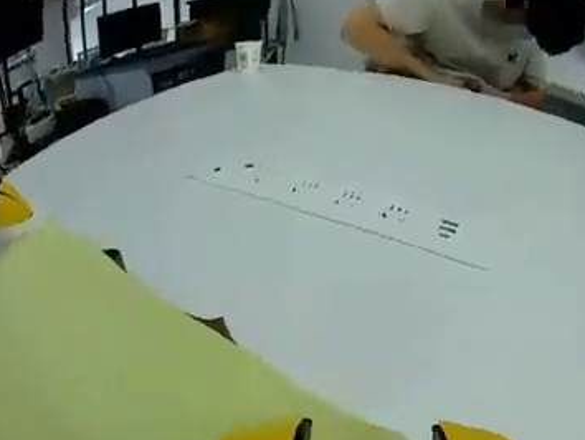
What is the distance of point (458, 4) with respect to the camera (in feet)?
2.174

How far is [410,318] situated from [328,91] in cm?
45.6

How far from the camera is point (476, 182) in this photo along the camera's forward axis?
1.013 ft

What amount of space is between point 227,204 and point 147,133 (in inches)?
8.32

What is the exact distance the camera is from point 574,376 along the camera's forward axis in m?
0.133

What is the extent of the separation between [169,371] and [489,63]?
0.929 m

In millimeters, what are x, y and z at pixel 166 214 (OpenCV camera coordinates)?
(-97, -6, 257)

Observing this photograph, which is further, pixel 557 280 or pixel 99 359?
pixel 557 280

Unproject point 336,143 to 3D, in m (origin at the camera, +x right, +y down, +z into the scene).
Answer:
(0.045, -0.082, 0.365)

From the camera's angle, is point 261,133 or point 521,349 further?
point 261,133

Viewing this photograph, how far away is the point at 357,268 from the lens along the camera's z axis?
0.684 feet

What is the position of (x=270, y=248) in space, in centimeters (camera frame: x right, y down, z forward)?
(-1.4, 1.8, 22.4)

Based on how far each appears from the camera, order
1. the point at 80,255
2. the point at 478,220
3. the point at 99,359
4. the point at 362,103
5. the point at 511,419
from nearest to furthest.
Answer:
1. the point at 511,419
2. the point at 99,359
3. the point at 80,255
4. the point at 478,220
5. the point at 362,103

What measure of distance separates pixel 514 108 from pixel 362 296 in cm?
67.4

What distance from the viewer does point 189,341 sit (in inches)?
6.34

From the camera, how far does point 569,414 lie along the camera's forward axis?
115 millimetres

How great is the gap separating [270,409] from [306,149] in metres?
0.263

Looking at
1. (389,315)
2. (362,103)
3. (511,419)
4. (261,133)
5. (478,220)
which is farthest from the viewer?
(362,103)

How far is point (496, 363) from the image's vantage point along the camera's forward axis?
148 mm

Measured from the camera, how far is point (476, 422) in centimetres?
12.3

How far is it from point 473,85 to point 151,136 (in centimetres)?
72.3

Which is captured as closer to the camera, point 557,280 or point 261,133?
point 557,280

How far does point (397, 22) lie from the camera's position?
71.0 cm
